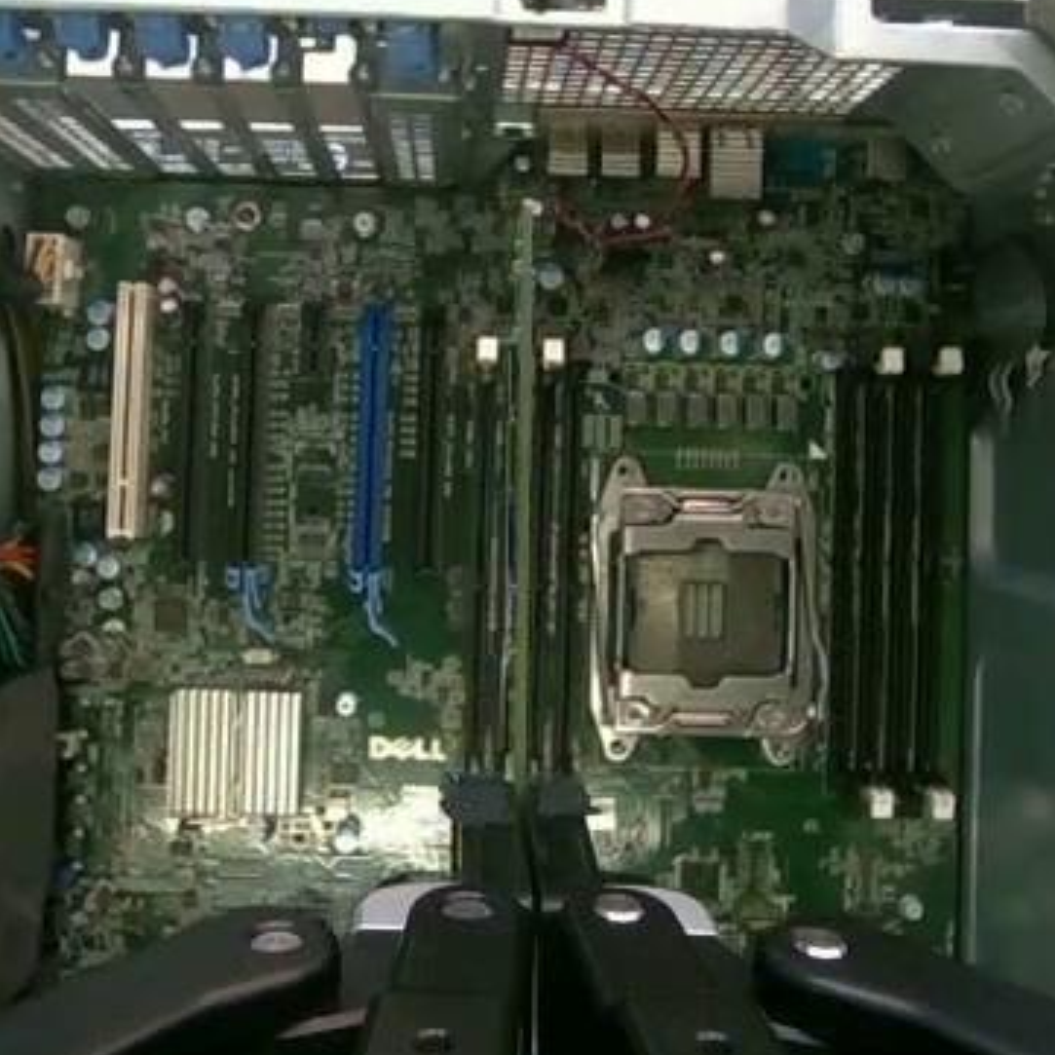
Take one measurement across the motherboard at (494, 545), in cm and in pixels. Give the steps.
Actual span ≈ 30.7 cm
Opposite edges: (73, 555), (964, 534)
Span in the image = √((964 - 73)² + (555 - 534)²) = 891 px
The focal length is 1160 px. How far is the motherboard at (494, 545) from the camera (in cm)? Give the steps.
Depth = focal length · actual span / span in the image = 1160 · 30.7 / 891 = 40.0 cm
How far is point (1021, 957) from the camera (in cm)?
35.3
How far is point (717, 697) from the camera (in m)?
0.391
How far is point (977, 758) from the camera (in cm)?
38.7
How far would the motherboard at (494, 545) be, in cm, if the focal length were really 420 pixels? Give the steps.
Depth = focal length · actual span / span in the image = 420 · 30.7 / 891 = 14.5 cm
